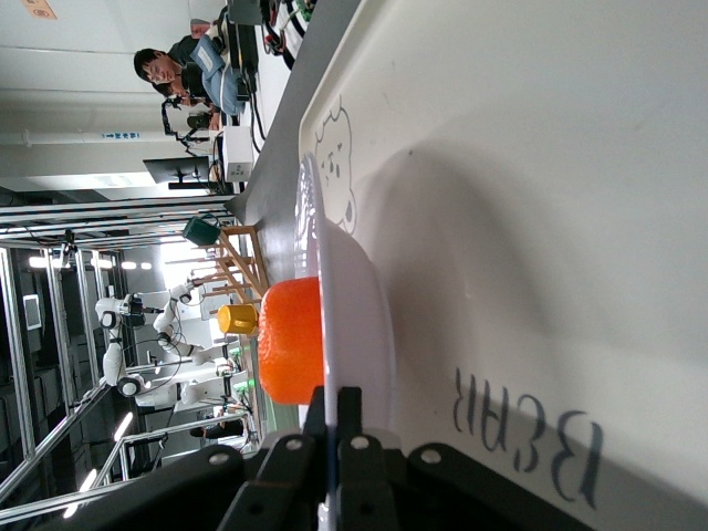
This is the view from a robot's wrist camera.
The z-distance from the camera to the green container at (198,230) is 109 centimeters.
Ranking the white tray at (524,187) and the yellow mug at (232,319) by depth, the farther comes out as the yellow mug.
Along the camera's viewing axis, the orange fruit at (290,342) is 19 centimeters out.
